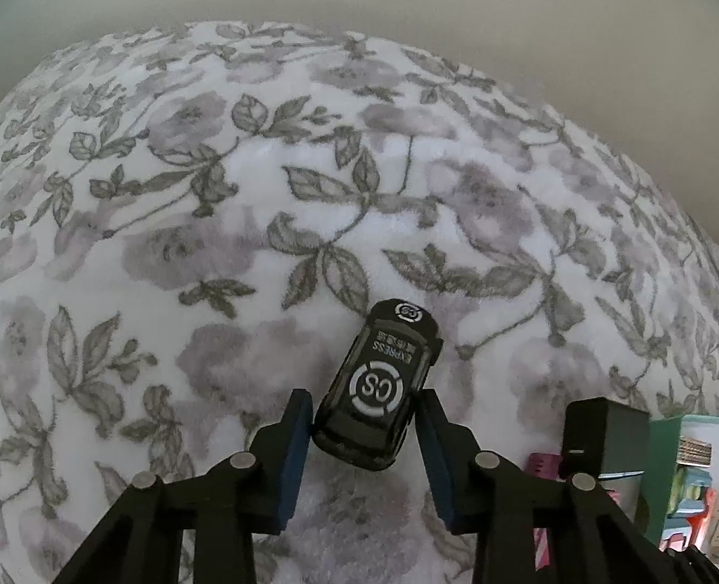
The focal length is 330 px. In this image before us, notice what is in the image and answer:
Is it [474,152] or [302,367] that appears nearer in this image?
[302,367]

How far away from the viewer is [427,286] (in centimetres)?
16.1

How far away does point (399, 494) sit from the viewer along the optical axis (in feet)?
0.401

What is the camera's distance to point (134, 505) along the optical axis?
0.173 feet

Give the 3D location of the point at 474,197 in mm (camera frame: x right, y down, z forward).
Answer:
(69, -58, 188)

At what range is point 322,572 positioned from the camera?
103 millimetres

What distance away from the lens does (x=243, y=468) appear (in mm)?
71

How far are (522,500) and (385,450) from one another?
58 mm

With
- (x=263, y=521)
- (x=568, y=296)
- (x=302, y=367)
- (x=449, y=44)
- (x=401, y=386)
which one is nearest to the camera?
(x=263, y=521)

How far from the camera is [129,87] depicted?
0.209 metres

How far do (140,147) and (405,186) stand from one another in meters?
0.182

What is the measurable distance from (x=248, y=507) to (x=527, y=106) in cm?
35.3

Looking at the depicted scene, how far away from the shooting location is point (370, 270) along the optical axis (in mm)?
160

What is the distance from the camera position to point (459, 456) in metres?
0.079

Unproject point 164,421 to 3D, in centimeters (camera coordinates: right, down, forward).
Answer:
(-8.6, 5.5, 12.0)

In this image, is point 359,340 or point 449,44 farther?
point 449,44

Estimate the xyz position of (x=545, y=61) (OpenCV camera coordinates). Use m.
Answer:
(0.196, -0.250, 0.250)

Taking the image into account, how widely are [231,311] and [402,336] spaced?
7.7 cm

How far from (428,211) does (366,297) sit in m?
0.064

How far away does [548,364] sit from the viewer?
0.155m

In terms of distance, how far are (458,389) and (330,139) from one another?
0.162m

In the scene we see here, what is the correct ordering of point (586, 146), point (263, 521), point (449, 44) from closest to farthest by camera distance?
point (263, 521) < point (586, 146) < point (449, 44)

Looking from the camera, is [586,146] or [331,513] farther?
[586,146]
